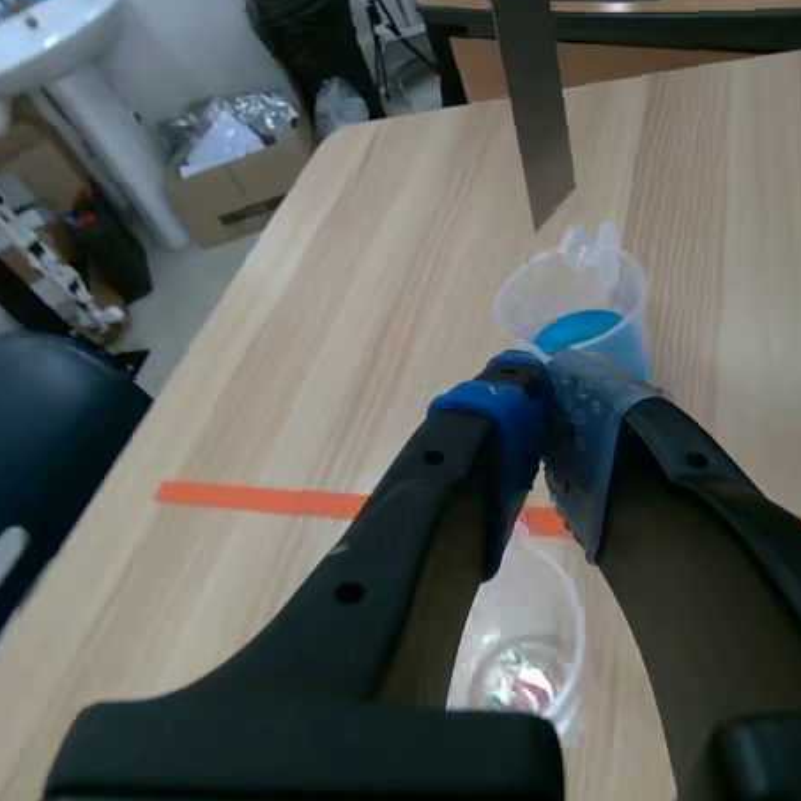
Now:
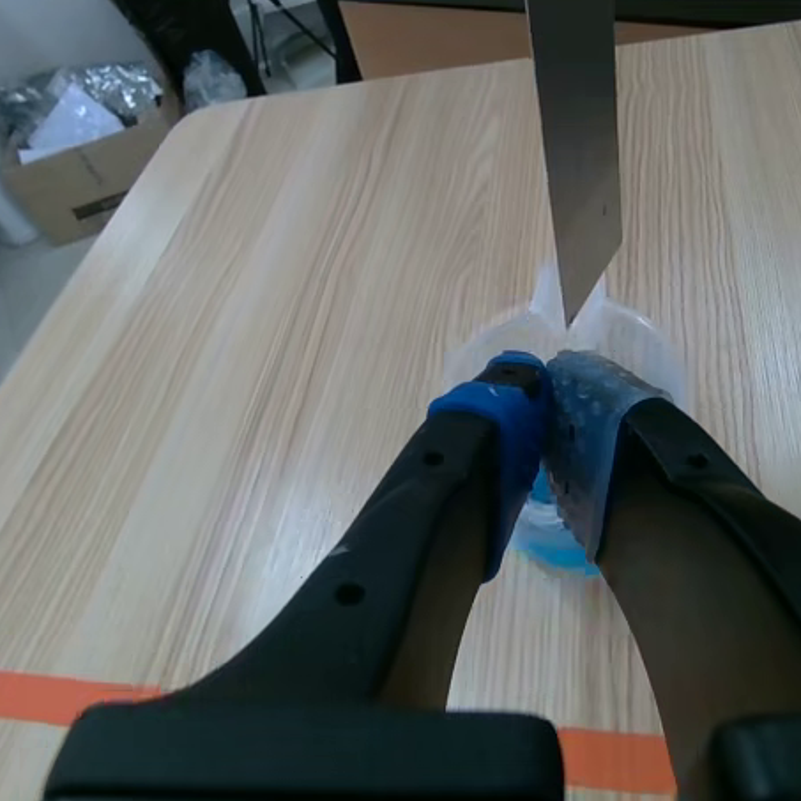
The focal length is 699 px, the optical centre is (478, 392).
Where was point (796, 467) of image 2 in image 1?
[741, 367]
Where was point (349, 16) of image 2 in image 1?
[457, 50]
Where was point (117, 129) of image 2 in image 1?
[259, 148]
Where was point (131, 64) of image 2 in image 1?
[273, 92]
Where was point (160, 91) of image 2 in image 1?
[295, 114]
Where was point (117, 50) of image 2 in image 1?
[261, 80]
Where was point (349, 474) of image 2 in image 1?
[440, 376]
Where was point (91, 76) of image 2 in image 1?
[239, 103]
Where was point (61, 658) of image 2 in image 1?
[254, 482]
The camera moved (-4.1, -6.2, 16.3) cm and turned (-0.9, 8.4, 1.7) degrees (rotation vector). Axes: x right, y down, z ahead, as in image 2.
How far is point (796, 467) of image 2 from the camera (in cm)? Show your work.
Same point in image 1: (741, 367)
Lens distortion: small
Corrected for the turn = (741, 367) rotated by (0.9, -8.4, -1.7) degrees = (629, 351)
Shift in x = 629 - 796 = -167 px
Pixels from centre = 629 - 478 = 151 px
Depth = (focal length × move right - pixels from centre × move ahead) / shift = (699 × (-4.1) - 151 × 16.3) / (-167) = (-2865.9 - 2461.3) / (-167) = -5327.2 / (-167) = 31.9 cm
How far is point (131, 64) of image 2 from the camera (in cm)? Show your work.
Same point in image 1: (273, 92)
Lens distortion: small
Corrected for the turn = (273, 92) rotated by (0.9, -8.4, -1.7) degrees = (144, 69)
Shift in x = 144 - 131 = 13 px
Pixels from centre = 144 - 478 = -334 px
Depth = (focal length × move right - pixels from centre × move ahead) / shift = (699 × (-4.1) - (-334) × 16.3) / 13 = (-2865.9 - (-5444.2)) / 13 = 2578.3 / 13 = 198.3 cm
